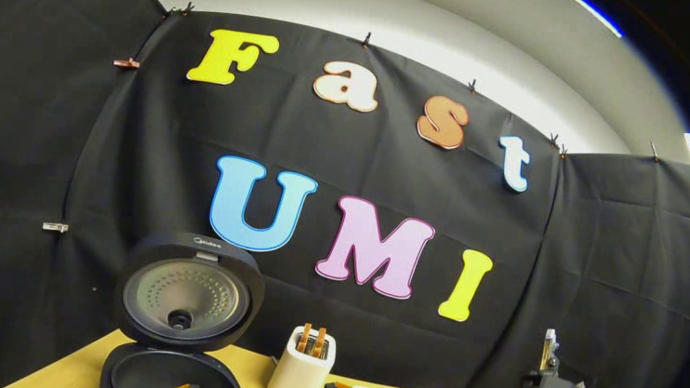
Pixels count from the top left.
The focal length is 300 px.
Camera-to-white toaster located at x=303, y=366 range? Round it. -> 0.58 m.
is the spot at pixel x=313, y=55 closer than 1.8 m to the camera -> Yes.
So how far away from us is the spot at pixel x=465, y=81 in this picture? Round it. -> 1.24 m.
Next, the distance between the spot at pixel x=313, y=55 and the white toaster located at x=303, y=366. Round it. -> 1.21 m.
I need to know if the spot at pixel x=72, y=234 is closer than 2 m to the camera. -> Yes.
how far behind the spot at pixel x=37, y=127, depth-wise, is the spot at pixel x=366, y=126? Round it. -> 0.55 m.
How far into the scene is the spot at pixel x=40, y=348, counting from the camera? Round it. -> 0.49 m.
